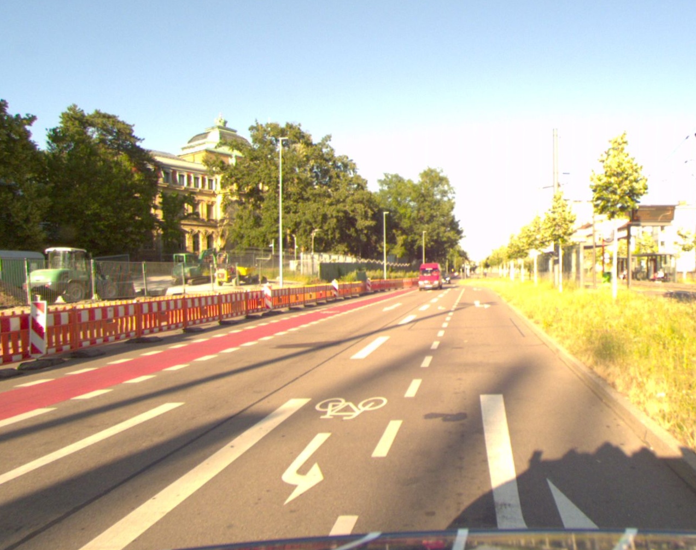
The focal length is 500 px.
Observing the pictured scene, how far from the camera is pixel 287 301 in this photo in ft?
81.3

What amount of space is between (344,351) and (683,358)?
271 inches

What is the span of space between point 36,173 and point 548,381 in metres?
50.2

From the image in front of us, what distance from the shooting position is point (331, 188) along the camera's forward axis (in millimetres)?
76245

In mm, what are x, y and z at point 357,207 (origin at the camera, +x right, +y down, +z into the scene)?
(2340, -9782, 74127)

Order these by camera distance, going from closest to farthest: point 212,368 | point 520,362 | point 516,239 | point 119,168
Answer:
point 520,362 → point 212,368 → point 516,239 → point 119,168

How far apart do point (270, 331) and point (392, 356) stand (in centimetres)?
725

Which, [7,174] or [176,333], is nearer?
[176,333]

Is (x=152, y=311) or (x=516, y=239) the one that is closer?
(x=152, y=311)

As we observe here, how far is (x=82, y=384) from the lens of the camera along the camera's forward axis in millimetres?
9769

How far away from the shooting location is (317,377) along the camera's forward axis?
8479mm

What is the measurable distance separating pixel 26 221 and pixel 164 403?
142 feet

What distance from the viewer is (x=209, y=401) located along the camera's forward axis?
749 centimetres

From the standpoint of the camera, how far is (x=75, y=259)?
1093 inches

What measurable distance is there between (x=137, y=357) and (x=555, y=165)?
23.8 meters

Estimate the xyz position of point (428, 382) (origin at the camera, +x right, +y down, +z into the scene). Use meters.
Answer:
(1.29, 1.63, 7.41)

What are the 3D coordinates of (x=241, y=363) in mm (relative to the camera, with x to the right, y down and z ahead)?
(-1932, 1769, 10642)

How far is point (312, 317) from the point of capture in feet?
67.5

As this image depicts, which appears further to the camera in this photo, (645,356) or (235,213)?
(235,213)

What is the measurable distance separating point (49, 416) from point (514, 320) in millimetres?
11854

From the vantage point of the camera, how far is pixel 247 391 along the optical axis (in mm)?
7844

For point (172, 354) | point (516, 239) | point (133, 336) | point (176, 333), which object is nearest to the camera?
point (172, 354)

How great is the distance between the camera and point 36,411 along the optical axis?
7825mm
